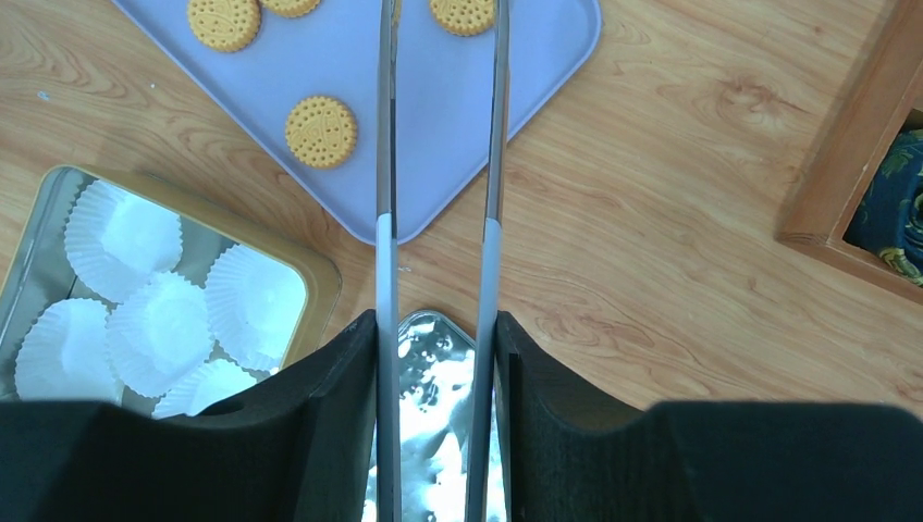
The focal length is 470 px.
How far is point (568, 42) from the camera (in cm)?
30.6
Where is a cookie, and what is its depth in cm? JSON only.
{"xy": [321, 129], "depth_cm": 31.3}
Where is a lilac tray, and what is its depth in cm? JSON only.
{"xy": [309, 57], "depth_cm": 31.9}
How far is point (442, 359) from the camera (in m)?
0.33
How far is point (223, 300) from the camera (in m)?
0.31
